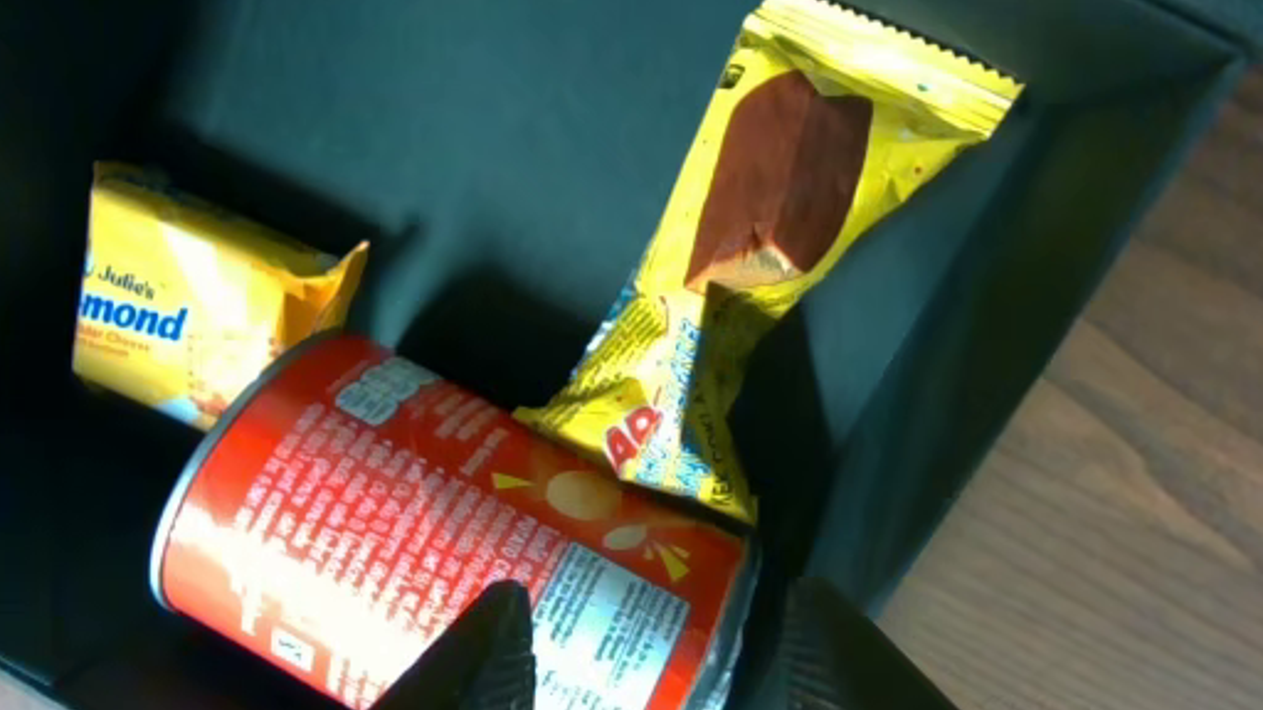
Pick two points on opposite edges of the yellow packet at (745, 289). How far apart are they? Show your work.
Actual size ~ 9.9 cm
Endpoints: (633, 482), (897, 31)
Size in pixels = sqrt((897 - 633)**2 + (482 - 31)**2) = 523 px
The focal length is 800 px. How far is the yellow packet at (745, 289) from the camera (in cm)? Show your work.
Depth = focal length * actual size / size in pixels = 800 * 9.9 / 523 = 15.1 cm
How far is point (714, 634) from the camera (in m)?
0.14
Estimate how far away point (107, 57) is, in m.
0.18
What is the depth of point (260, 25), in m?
0.19
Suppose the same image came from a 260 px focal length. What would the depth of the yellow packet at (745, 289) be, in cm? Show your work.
Depth = focal length * actual size / size in pixels = 260 * 9.9 / 523 = 4.9 cm
